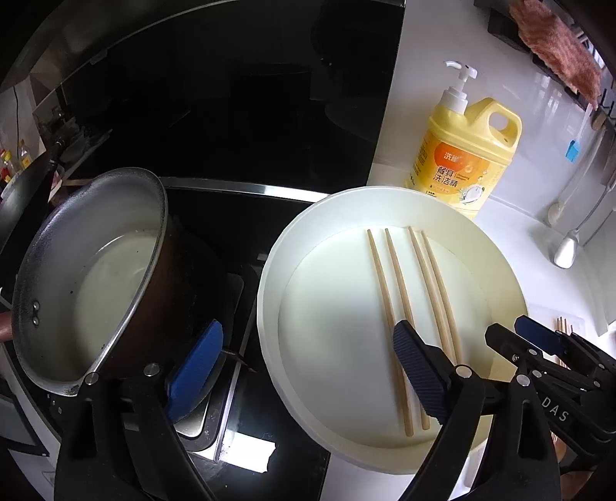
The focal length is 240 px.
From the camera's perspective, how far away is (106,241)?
0.197m

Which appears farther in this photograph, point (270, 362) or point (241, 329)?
point (241, 329)

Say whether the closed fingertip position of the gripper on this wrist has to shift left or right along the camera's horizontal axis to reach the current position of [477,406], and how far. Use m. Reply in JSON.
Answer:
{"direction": "right", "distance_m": 0.052}

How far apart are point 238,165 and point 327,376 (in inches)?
12.14

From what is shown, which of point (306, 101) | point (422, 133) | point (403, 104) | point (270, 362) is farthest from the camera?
point (422, 133)

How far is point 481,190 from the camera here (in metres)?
0.271

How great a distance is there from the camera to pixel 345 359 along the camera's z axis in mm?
203

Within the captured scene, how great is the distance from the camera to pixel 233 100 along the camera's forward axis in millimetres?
244

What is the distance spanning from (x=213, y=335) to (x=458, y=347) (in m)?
0.244

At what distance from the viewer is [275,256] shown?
19.9 centimetres

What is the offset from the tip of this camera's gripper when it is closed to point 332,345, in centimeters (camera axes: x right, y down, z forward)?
(2.2, 4.7, 8.0)

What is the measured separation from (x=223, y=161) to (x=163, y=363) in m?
0.329

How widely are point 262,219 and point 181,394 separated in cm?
28.2

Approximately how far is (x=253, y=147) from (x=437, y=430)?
40.6 cm

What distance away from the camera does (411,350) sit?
0.090m

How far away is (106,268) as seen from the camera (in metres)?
0.189

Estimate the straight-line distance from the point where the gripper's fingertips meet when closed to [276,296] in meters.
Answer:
0.088

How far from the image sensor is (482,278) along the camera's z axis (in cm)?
24.8

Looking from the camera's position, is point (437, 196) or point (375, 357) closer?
point (375, 357)

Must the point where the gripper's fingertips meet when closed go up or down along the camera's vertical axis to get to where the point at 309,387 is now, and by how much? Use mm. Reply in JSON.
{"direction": "down", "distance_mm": 79}

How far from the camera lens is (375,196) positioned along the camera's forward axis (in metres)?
0.261

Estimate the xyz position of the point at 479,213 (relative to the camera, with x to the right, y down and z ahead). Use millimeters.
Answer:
(341, -89, 376)

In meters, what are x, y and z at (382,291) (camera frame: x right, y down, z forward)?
(0.080, 0.036, 0.244)

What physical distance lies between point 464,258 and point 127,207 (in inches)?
15.96

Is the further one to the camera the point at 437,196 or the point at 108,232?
the point at 437,196

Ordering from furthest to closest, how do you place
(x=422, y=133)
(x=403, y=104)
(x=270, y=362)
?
(x=422, y=133) → (x=403, y=104) → (x=270, y=362)

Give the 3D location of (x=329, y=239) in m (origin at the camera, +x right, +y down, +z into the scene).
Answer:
(0.025, -0.022, 0.278)
